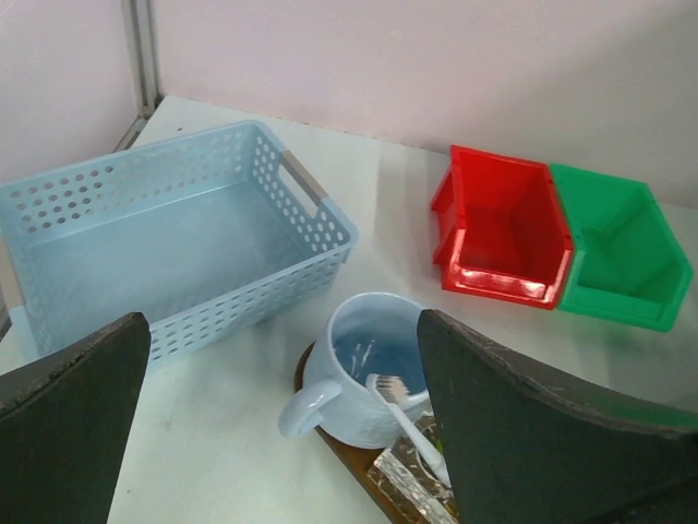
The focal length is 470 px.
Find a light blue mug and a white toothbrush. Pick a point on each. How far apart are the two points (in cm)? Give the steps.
Light blue mug: pixel (369, 341), depth ≈ 40.8 cm
White toothbrush: pixel (387, 388), depth ≈ 24.0 cm
Offset across the image ≈ 2.0 cm
Depth offset = 40.8 - 24.0 = 16.8 cm
Straight-line distance = sqrt(offset across the image^2 + depth offset^2) = sqrt(2.0^2 + 16.8^2) = 16.9 cm
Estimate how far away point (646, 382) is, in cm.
47.9
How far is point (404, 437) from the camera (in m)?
0.302
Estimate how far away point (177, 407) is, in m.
0.407
